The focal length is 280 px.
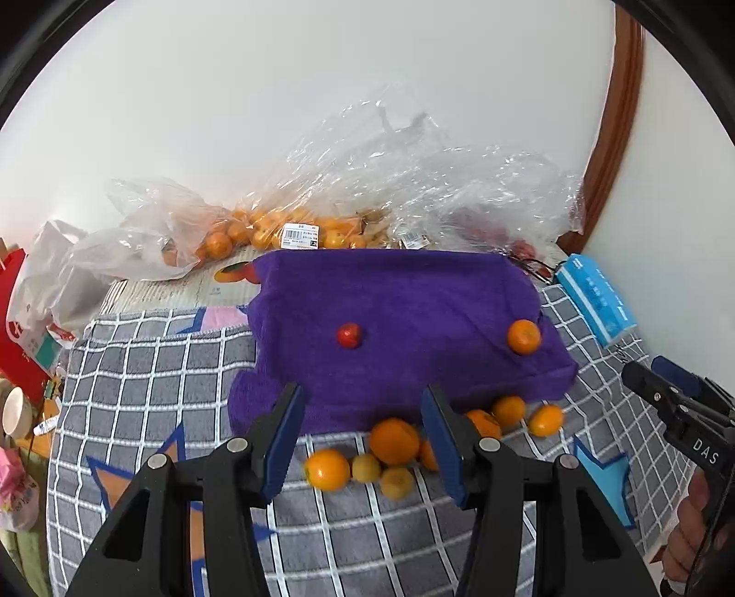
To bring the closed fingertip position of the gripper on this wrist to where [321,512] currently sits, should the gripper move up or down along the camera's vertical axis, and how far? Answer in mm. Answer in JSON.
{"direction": "down", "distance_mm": 114}

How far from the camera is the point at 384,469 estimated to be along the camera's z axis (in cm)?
20.0

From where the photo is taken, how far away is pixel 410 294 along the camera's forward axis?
0.351m

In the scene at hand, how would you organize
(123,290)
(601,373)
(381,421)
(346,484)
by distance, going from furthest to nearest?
(123,290) → (601,373) → (381,421) → (346,484)

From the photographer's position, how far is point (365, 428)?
0.735 ft

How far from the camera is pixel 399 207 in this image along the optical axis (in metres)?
0.370

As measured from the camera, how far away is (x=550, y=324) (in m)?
0.296

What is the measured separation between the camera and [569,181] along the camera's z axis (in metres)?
0.385

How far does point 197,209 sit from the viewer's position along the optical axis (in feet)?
0.945

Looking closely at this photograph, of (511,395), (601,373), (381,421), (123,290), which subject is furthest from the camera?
(123,290)

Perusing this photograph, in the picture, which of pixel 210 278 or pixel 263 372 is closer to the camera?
pixel 263 372

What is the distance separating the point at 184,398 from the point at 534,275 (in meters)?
0.512

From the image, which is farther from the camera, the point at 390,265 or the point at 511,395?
the point at 390,265

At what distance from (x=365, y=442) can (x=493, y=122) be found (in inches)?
20.63

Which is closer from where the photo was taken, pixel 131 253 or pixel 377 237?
pixel 131 253

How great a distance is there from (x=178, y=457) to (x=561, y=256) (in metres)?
0.736

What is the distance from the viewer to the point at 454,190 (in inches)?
13.37

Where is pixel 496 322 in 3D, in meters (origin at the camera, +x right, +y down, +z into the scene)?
(0.171, 0.004, 0.333)

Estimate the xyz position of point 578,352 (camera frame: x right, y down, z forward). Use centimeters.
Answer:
(30.5, 4.8, 31.2)

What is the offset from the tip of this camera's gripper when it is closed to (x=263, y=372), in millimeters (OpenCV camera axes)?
(-80, 8, 86)

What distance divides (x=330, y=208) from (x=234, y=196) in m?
0.171

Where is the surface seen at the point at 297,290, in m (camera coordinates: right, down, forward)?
(-0.073, -0.033, 0.311)

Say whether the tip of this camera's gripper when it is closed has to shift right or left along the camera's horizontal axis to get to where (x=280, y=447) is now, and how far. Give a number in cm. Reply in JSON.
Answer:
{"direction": "left", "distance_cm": 2.6}

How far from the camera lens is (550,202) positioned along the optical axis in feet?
1.354

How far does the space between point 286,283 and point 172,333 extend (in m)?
0.149

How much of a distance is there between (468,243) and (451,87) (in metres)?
0.266

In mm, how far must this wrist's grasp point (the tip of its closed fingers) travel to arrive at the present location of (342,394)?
124
